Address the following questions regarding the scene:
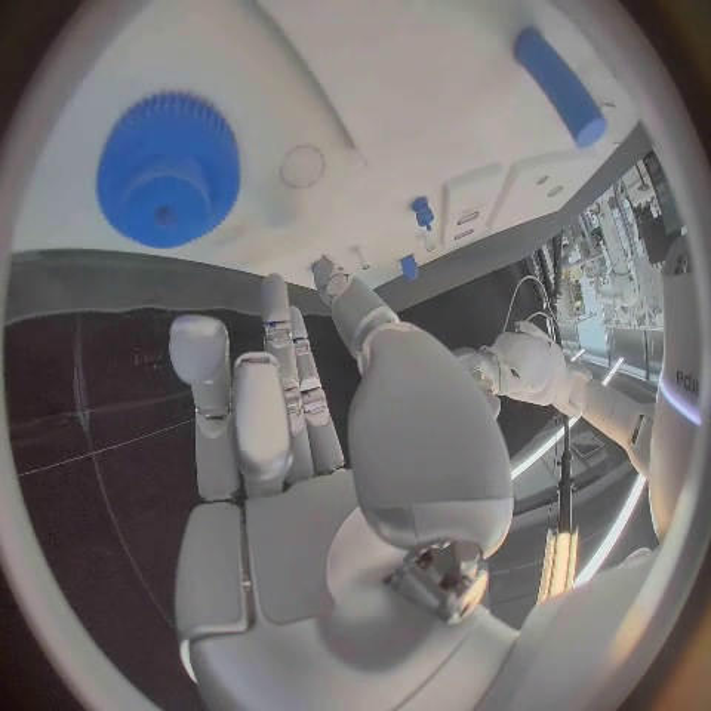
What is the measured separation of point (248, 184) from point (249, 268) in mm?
81

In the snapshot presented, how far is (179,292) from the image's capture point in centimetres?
13.3

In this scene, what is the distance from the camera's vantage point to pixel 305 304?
0.300 metres

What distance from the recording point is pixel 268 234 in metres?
0.121

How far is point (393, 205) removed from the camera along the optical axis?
0.135 m

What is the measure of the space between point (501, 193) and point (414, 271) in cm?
13.0

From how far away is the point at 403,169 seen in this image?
101 mm

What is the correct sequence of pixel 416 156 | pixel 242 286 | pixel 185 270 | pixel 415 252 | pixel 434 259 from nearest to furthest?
pixel 416 156 → pixel 185 270 → pixel 242 286 → pixel 415 252 → pixel 434 259

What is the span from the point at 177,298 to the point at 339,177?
0.159m

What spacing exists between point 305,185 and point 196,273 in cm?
10.2

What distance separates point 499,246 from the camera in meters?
0.300

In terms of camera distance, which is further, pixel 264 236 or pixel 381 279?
pixel 381 279

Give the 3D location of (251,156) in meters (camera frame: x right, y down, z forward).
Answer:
(-0.043, -0.070, 0.065)

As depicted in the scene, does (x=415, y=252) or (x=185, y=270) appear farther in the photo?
(x=415, y=252)

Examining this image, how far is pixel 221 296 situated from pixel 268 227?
9.8cm

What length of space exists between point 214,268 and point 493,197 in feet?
0.830

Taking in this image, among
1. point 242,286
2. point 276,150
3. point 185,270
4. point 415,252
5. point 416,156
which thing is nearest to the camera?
point 276,150

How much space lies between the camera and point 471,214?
0.157 m

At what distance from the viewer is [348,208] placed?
0.125m

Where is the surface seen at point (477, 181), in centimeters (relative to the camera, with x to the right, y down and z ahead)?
(9.8, -10.6, 11.1)

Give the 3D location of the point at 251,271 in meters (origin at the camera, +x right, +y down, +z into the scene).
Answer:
(-0.084, -0.058, 0.155)

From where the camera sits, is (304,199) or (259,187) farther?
(304,199)

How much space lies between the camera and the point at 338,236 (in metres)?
0.155
